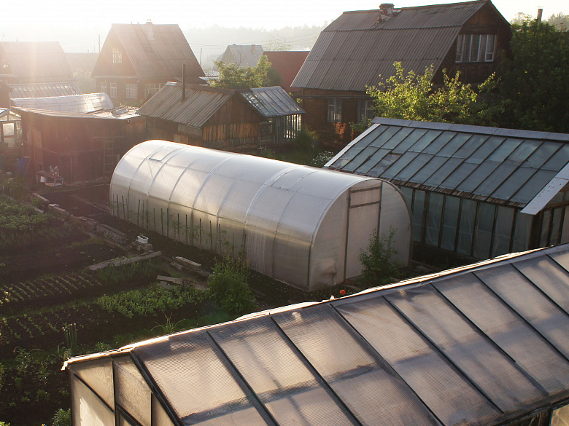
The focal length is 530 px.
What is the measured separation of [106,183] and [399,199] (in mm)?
14198

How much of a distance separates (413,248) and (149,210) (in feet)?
27.6

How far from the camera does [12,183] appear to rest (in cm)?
2088

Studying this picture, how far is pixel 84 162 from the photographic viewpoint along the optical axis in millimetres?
23095

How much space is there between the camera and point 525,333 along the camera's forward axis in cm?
700

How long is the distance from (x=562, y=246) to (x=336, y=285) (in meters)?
5.84

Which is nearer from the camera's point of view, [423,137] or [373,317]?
[373,317]

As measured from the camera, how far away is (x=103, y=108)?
3149 cm

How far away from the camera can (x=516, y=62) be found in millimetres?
24669

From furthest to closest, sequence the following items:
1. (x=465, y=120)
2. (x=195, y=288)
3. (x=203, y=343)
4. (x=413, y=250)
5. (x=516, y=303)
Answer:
(x=465, y=120)
(x=413, y=250)
(x=195, y=288)
(x=516, y=303)
(x=203, y=343)

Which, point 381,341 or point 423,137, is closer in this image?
point 381,341

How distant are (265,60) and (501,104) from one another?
74.3ft

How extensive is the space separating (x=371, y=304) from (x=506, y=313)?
6.45 ft

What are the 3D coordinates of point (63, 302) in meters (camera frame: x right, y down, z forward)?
(-5.02, 2.04, 12.20)

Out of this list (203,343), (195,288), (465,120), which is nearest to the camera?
(203,343)

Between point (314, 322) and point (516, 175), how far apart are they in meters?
10.0

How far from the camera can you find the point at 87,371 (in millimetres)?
6603

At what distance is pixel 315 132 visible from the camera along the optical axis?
31795 mm

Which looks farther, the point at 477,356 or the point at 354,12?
the point at 354,12

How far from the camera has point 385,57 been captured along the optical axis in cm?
2977

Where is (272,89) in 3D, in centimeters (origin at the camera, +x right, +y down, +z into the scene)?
(-68, -711, 3040)

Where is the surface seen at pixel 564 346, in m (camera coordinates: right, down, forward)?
(3.69, 1.76, 6.85)

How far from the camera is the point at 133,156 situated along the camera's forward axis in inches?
748
